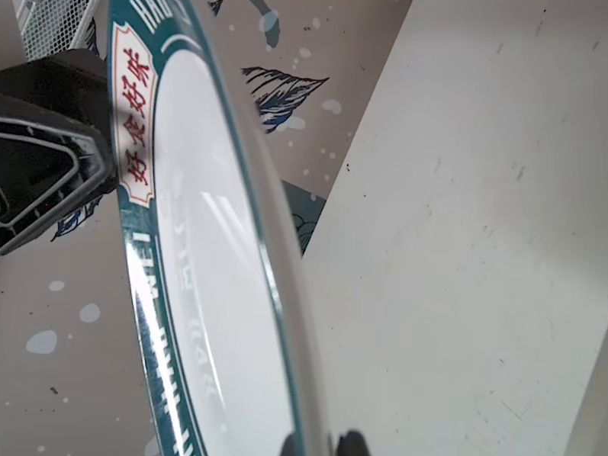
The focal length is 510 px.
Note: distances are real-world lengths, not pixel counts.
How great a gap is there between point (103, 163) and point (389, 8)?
566 mm

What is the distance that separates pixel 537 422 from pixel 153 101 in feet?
0.860

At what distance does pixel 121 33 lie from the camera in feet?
0.547

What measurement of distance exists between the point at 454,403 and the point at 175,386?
8.60 inches

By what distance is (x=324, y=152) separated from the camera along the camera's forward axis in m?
0.690

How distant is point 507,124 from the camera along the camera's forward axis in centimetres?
38.7

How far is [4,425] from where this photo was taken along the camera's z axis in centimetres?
67.2

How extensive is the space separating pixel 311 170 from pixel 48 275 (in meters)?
0.342

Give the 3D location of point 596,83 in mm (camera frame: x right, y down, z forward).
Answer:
(193, -90, 323)

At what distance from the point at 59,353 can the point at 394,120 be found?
48.3 cm

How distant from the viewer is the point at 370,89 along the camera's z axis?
0.684m

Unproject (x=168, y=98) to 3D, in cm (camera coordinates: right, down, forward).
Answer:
(-4.3, -4.0, 16.4)

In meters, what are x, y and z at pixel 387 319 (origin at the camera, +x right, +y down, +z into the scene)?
(0.072, 0.070, 0.447)

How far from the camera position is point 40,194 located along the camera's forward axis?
21.7 centimetres

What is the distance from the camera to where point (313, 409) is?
7.7cm

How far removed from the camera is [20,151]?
0.214 m

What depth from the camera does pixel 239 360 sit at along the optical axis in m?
0.169

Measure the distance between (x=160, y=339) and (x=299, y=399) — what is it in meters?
0.150
